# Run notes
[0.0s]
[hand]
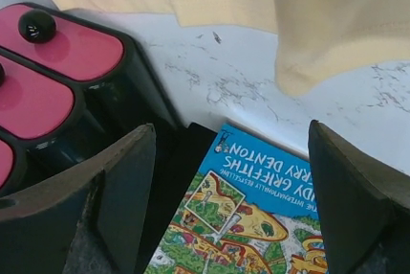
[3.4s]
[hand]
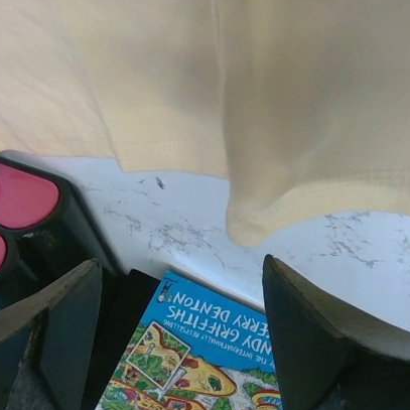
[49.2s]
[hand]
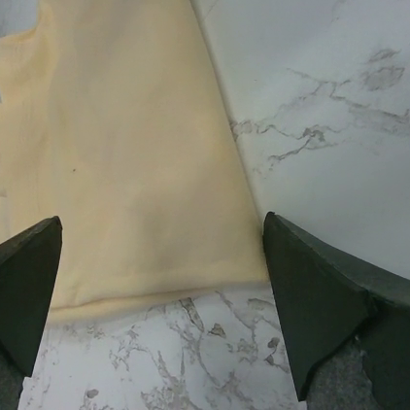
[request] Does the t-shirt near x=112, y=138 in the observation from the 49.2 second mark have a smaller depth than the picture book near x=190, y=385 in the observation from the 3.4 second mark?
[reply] yes
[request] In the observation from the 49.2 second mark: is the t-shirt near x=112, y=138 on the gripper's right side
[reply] no
